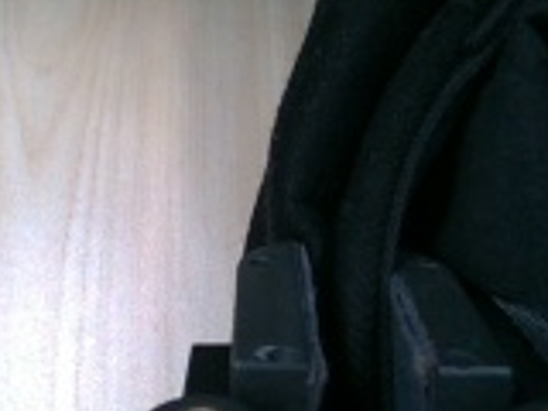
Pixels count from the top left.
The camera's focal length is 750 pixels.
Operator: Given the spot at pixel <83, 368> and the spot at pixel <25, 83>, return the one closer to the camera. Format: JSON
Robot: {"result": "spot at pixel <83, 368>"}
Operator: Less than 15 inches between the lens and the spot at pixel <114, 5>? Format: JSON
Robot: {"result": true}
Operator: Roughly how far is the spot at pixel <135, 347> from the spot at pixel <32, 29> in the actual scene, in inches? Format: JSON
Robot: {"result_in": 4.3}
Operator: The spot at pixel <172, 39> and the spot at pixel <258, 378>: which one is nearer to the camera? Format: JSON
Robot: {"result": "spot at pixel <258, 378>"}
Operator: Which is closer to where the photo was taken from, the spot at pixel <32, 29> or the spot at pixel <135, 347>? Format: JSON
Robot: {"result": "spot at pixel <135, 347>"}
